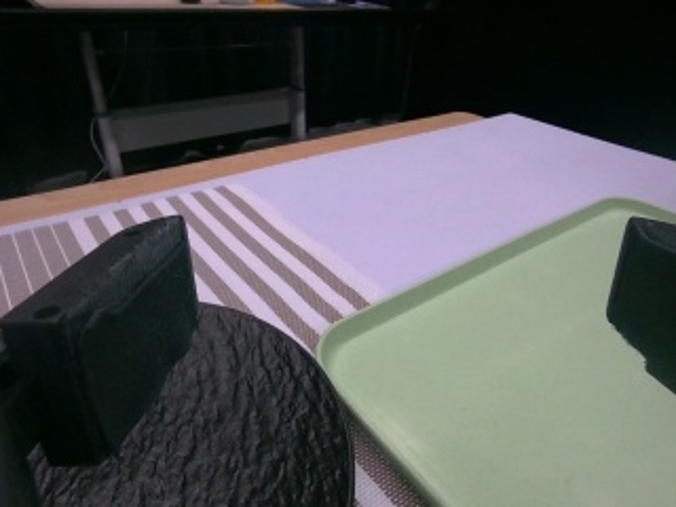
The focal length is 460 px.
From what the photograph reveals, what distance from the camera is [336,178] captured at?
1.594 feet

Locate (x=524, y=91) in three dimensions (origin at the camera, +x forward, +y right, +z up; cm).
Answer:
(111.5, 46.9, 40.5)

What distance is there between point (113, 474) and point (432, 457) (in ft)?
0.442

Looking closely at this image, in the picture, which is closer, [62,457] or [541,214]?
[62,457]

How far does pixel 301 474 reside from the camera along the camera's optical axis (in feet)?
0.607

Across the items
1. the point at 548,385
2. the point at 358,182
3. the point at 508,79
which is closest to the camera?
the point at 548,385

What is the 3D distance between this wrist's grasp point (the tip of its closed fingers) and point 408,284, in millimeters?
221

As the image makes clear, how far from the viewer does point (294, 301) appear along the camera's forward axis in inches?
12.05

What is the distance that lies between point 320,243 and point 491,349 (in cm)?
16.2

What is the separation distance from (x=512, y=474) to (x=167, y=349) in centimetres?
17.7

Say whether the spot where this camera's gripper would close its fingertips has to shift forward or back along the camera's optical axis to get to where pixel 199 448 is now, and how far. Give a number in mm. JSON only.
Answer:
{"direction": "forward", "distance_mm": 91}

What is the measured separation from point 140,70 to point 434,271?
64.97 inches

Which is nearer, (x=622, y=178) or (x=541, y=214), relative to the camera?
(x=541, y=214)

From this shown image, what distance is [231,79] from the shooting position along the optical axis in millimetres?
1718

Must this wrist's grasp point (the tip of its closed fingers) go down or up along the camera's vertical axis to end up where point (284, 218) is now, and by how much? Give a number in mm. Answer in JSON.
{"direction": "up", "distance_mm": 32}

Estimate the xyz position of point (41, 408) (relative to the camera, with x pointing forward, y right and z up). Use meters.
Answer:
(0.065, -0.041, -0.021)

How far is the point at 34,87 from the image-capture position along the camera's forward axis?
56.02 inches

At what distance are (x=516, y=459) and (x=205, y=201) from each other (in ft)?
1.091

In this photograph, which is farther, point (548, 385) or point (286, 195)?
point (286, 195)

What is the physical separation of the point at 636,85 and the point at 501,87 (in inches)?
16.61

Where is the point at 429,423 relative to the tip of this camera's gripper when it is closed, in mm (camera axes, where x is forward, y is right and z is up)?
(111, 27, -81)

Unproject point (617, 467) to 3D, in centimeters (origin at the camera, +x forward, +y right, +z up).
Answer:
(20.2, 12.9, -9.9)

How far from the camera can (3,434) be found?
0.050 meters

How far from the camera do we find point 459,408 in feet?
0.752

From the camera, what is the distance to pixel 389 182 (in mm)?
485

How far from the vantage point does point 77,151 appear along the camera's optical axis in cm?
157.8

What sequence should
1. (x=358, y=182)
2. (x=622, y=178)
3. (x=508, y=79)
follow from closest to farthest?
1. (x=358, y=182)
2. (x=622, y=178)
3. (x=508, y=79)
